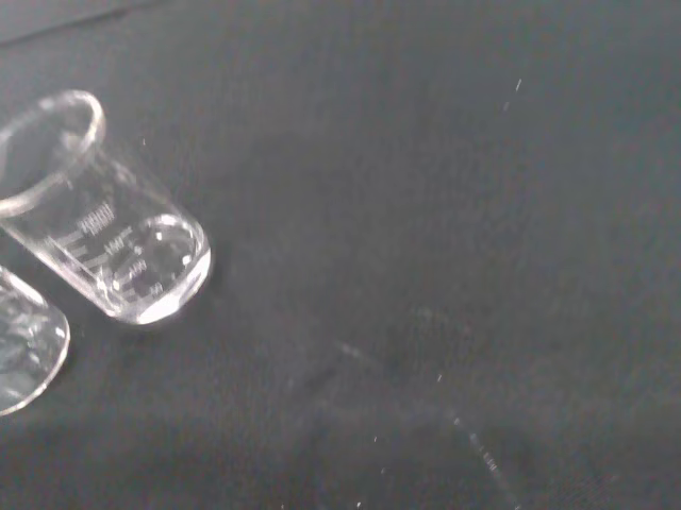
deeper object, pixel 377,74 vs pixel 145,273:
pixel 377,74
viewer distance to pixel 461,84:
35.5 cm
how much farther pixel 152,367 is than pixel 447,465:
7.5 cm
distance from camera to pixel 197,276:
32.9 cm
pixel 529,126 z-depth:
32.0 cm
